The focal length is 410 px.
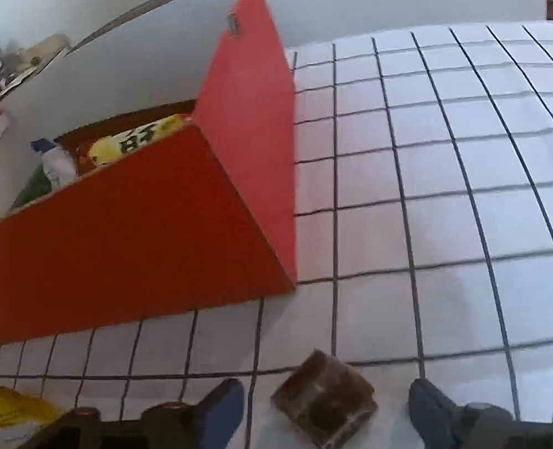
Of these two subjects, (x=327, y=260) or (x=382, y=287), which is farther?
(x=327, y=260)

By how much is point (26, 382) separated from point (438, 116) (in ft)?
1.094

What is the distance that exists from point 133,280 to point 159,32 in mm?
215

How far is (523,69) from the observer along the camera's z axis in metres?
0.273

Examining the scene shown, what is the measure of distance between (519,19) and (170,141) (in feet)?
3.821

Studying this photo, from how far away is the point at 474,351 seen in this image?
6.01 inches

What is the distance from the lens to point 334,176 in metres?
0.250

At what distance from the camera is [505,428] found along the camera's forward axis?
68 mm

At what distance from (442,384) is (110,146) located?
18.5cm

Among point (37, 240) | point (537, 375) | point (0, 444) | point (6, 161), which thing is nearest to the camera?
point (537, 375)

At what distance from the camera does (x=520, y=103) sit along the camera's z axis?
0.808 feet

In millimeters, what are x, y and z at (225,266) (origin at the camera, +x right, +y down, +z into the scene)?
(-23, 18, 185)

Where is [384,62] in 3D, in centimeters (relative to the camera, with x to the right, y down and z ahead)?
(8.7, -14.2, 32.7)

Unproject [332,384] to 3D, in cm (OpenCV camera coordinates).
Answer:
(2.0, 5.8, 14.1)

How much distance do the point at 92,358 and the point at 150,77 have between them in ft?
0.756

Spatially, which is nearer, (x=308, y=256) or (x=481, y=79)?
(x=308, y=256)

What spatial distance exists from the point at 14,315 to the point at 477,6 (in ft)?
3.777

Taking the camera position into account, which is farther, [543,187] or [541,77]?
[541,77]

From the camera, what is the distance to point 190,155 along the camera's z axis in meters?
0.136

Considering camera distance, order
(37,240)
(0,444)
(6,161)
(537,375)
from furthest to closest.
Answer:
1. (6,161)
2. (0,444)
3. (37,240)
4. (537,375)

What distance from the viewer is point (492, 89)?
0.264 m

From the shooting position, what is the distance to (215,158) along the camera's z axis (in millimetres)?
141

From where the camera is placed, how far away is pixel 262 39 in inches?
10.04
